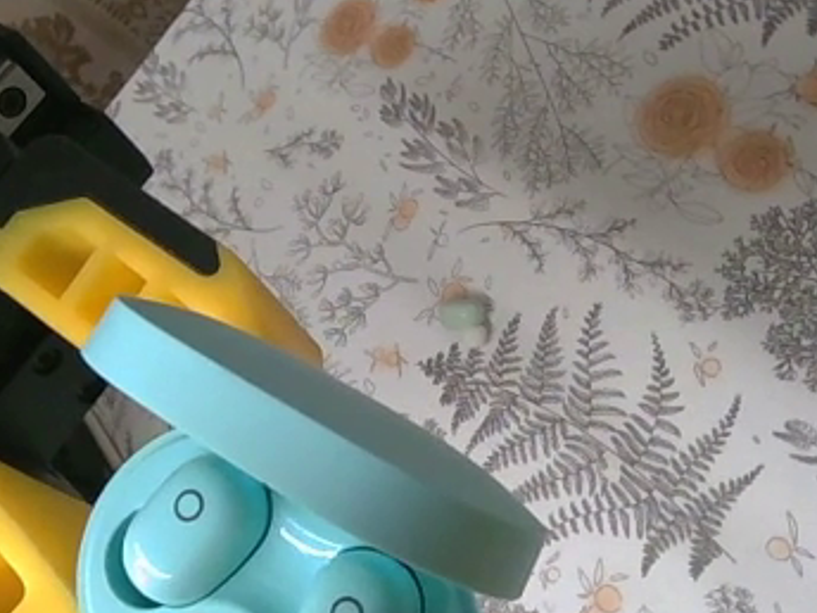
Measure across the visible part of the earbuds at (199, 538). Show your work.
Real size ≈ 1.5 cm
Endpoints: (154, 493), (233, 572)
Size in the image = √((233 − 154)² + (572 − 493)²) = 112 px
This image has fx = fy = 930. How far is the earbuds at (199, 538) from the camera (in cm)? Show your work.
Distance = focal length × real size / size in the image = 930 × 1.5 / 112 = 12.5 cm
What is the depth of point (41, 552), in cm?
13.2
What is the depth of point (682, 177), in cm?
40.2
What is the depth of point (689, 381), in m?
0.372
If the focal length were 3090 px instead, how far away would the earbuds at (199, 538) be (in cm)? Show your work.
Distance = focal length × real size / size in the image = 3090 × 1.5 / 112 = 41.4 cm
